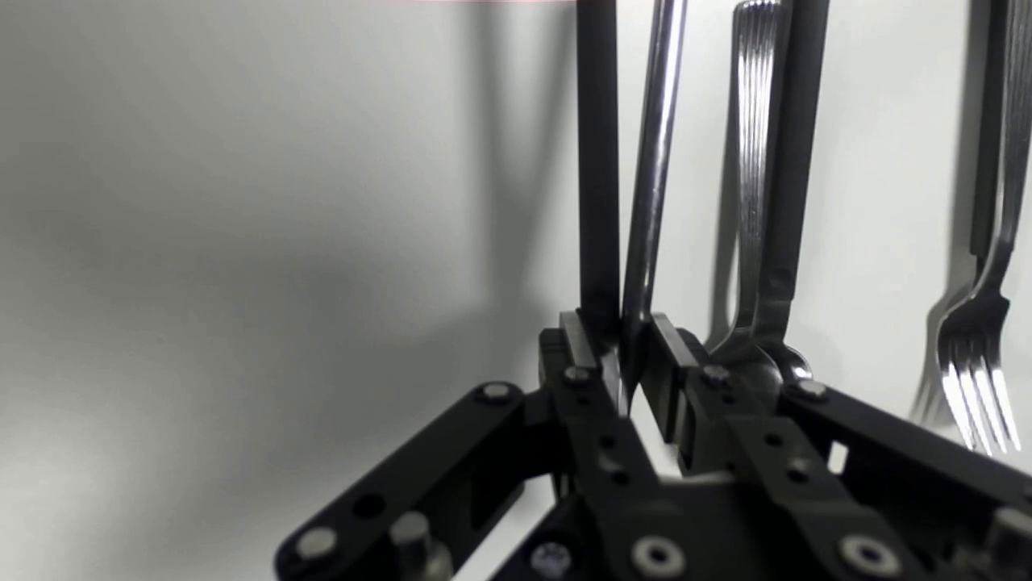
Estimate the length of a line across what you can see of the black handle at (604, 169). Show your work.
Physical size ≈ 1.1 cm
Edge pixels: (579, 170), (618, 169)
Size in pixels = sqrt((618 - 579)^2 + (170 - 169)^2) = 39 px
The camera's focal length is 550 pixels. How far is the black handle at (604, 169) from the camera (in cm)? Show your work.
Distance from the camera = focal length * physical size / size in pixels = 550 * 1.1 / 39 = 15.5 cm
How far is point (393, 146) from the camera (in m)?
0.19
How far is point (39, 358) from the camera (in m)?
0.21
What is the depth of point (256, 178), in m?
0.19
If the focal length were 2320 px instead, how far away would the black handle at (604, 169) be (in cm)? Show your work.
Distance from the camera = focal length * physical size / size in pixels = 2320 * 1.1 / 39 = 65.4 cm
